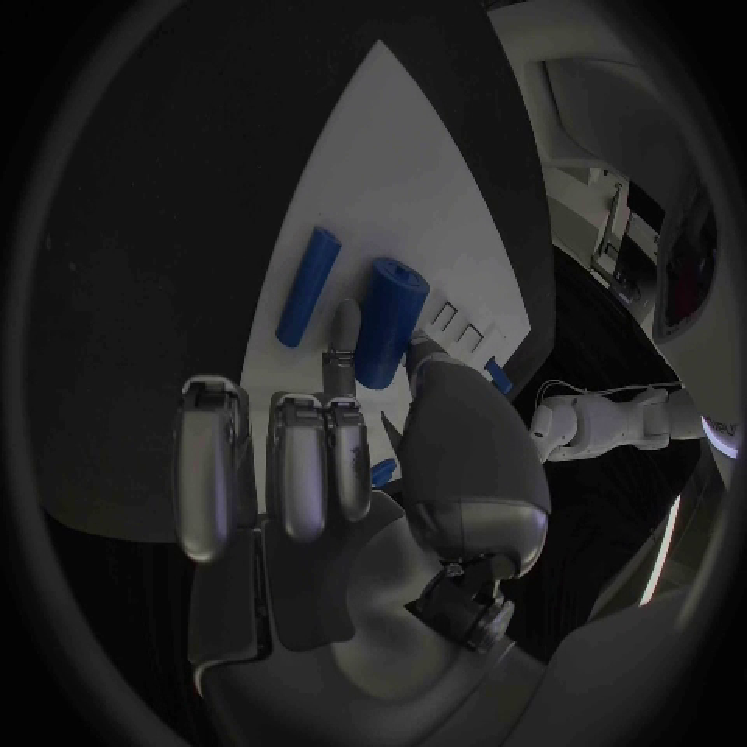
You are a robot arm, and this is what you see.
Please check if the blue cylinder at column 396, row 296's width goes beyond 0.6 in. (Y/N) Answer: Y
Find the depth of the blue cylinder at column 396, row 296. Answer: 101 mm
